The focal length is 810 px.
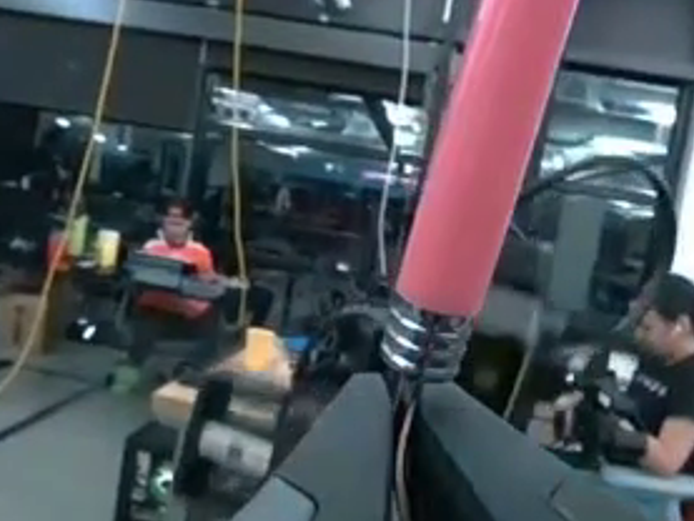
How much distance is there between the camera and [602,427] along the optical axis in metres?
1.866

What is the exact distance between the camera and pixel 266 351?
2317mm

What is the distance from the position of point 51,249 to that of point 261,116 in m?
1.482

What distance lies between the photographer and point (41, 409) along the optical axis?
13.354ft

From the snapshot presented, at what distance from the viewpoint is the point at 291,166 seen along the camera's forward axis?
4778 mm

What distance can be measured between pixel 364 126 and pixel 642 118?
1647mm

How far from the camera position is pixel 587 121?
4.870m

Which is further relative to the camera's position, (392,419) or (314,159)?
(314,159)

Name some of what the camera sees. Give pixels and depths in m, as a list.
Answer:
- fork (514, 61): 0.090 m

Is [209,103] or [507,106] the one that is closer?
[507,106]

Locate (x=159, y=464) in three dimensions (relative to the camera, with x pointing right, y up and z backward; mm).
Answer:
(-581, -630, -2479)

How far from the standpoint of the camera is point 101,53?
4.775 metres

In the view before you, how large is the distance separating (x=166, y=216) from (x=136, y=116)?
853 mm

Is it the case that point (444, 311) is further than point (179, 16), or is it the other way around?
point (179, 16)

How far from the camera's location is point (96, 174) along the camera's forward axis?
4740 mm

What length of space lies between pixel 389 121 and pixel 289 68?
2.208ft

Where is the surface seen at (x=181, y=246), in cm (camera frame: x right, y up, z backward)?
(-85.1, 7.1, -414.7)

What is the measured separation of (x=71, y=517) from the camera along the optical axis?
294.2 centimetres
